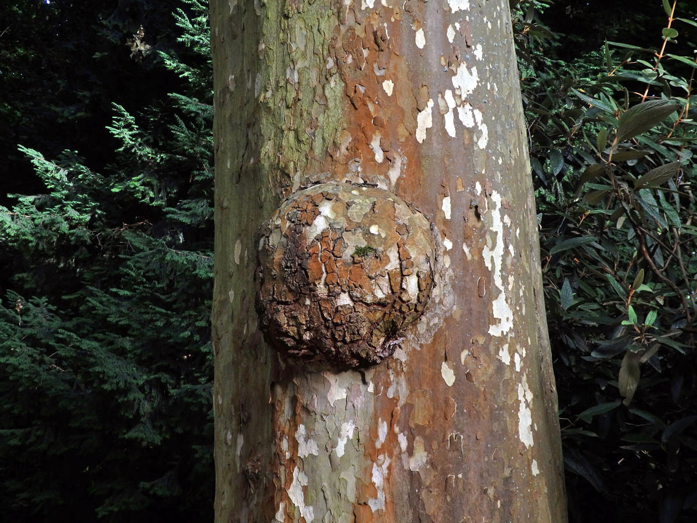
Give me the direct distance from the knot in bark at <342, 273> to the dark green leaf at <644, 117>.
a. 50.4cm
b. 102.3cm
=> b. 102.3cm
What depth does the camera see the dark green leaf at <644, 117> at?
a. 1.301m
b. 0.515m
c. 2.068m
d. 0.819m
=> c. 2.068m
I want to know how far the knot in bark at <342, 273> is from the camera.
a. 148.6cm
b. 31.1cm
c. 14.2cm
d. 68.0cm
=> a. 148.6cm
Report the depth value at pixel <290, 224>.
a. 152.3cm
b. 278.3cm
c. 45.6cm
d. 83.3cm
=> a. 152.3cm
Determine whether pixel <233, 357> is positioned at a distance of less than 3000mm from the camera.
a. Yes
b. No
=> a. Yes
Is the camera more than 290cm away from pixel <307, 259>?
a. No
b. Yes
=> a. No
